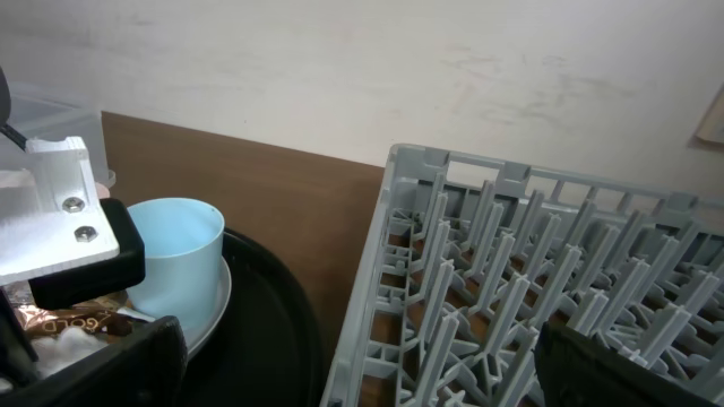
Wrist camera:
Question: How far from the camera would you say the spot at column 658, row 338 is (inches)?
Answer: 10.3 inches.

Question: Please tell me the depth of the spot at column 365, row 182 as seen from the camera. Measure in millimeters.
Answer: 579 millimeters.

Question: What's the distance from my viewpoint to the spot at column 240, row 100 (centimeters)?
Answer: 64.1 centimeters.

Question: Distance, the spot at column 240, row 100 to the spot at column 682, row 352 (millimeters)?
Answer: 666 millimeters.

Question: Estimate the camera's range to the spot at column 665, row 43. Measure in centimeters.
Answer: 46.8 centimeters.

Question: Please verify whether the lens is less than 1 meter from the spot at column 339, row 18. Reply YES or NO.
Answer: YES.

